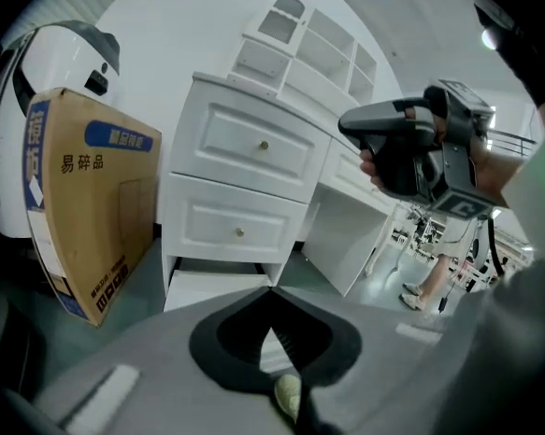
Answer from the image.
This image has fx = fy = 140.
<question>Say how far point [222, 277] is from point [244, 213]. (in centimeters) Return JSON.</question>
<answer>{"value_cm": 25.5}</answer>
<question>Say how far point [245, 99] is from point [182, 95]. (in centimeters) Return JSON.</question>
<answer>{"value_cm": 64.6}</answer>
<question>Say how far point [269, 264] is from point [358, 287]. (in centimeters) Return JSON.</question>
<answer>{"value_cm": 92.8}</answer>
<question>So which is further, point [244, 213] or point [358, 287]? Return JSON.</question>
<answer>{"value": "point [358, 287]"}</answer>
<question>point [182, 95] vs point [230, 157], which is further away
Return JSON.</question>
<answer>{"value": "point [182, 95]"}</answer>
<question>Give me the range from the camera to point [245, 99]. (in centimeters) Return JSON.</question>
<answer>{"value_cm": 25.5}</answer>
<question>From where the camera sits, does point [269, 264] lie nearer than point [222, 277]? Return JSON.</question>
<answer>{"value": false}</answer>
